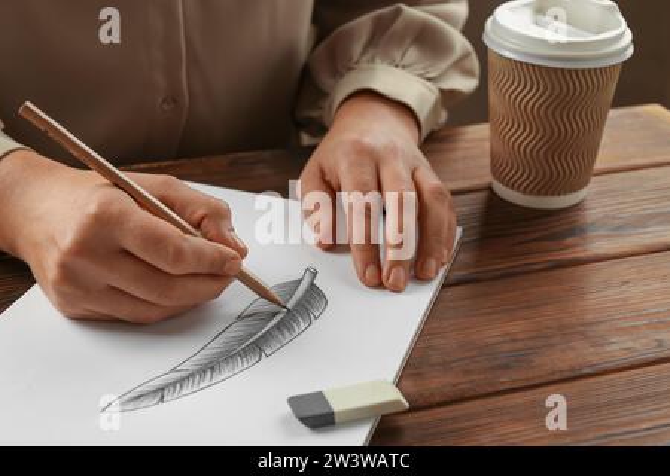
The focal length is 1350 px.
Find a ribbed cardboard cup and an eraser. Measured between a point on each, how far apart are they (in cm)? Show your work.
Ribbed cardboard cup: at (547, 130), depth ≈ 77.6 cm
Eraser: at (347, 403), depth ≈ 62.0 cm
Offset across the image ≈ 18.1 cm
Depth offset = 77.6 - 62.0 = 15.6 cm
Straight-line distance = √(offset across the image² + depth offset²) = √(18.1² + 15.6²) = 23.9 cm
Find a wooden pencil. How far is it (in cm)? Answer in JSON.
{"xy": [130, 188], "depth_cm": 66.9}
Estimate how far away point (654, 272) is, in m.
0.734
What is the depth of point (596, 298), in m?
0.713
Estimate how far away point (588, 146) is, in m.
0.789
